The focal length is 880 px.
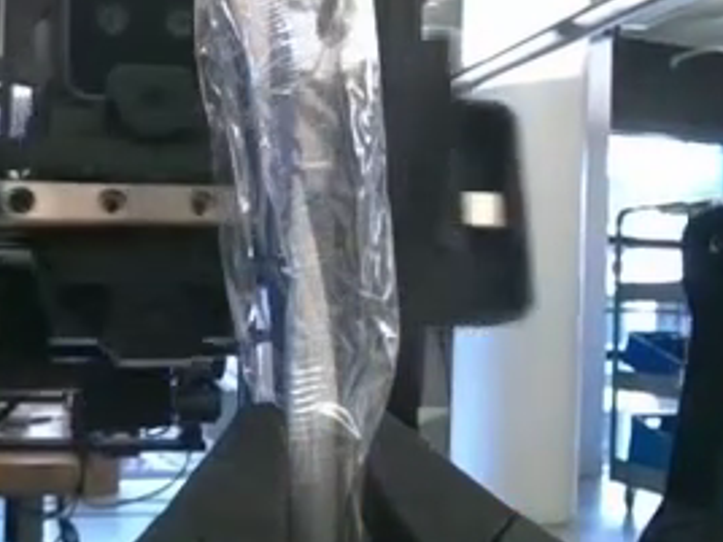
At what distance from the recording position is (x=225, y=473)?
0.081m

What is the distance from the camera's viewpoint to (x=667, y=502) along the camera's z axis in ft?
2.391

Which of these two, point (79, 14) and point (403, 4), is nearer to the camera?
point (79, 14)

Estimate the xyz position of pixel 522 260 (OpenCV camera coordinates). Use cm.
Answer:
(3.9, -0.3, 22.6)

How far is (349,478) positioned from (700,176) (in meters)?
5.681

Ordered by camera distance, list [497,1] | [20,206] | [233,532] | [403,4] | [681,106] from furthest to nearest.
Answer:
1. [681,106]
2. [497,1]
3. [403,4]
4. [20,206]
5. [233,532]

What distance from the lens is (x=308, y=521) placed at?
8.9 cm

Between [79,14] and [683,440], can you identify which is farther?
[683,440]

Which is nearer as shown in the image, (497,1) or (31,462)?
(31,462)

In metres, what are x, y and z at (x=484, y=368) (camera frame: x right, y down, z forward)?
(0.577, 0.472, 4.333)

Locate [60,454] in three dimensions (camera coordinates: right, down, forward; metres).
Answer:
(-0.671, 0.409, 1.869)

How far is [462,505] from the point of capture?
7.8 cm

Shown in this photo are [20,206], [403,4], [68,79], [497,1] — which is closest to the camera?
[20,206]

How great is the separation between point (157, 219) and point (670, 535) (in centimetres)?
62.0

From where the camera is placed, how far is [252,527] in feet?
0.230

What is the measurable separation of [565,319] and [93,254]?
433.0cm

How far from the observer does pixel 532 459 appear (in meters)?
4.355

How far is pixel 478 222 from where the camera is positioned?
0.729ft

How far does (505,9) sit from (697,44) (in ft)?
5.575

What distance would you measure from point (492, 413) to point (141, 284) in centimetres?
424.3

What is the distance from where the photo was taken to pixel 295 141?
0.329ft

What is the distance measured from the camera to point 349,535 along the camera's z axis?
86mm

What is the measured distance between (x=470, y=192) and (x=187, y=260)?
2.83 inches
